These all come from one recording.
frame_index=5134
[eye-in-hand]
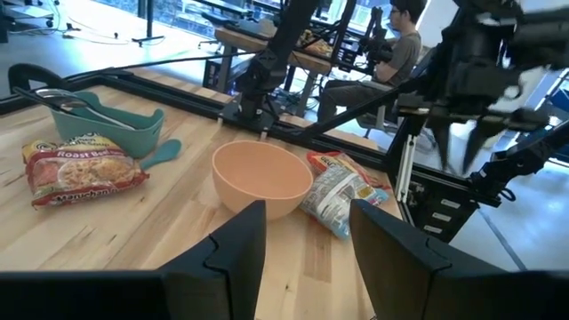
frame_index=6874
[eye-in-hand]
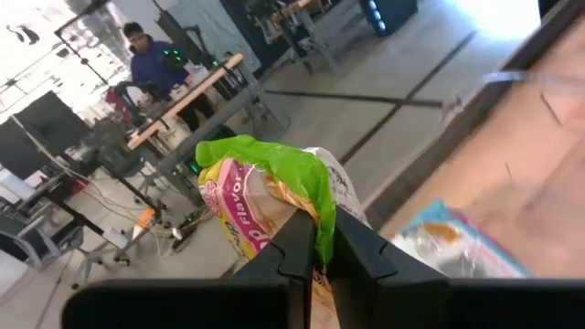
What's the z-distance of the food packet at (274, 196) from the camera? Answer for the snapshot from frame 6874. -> 101 mm.
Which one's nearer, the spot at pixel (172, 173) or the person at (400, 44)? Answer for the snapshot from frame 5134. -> The spot at pixel (172, 173).
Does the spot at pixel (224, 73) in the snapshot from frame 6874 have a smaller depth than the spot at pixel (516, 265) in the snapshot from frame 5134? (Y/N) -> N.
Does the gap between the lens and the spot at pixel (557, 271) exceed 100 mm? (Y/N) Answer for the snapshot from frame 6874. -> Y.
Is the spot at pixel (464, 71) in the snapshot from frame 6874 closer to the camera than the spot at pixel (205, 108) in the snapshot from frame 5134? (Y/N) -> N.
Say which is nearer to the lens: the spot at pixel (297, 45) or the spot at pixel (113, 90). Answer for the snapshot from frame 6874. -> The spot at pixel (113, 90).
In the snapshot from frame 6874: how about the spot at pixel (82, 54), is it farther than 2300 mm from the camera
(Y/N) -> Y.
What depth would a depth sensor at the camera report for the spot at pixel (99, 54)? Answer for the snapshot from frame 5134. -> 3328 mm.
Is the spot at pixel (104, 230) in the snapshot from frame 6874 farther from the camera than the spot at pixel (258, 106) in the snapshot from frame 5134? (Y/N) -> Y.
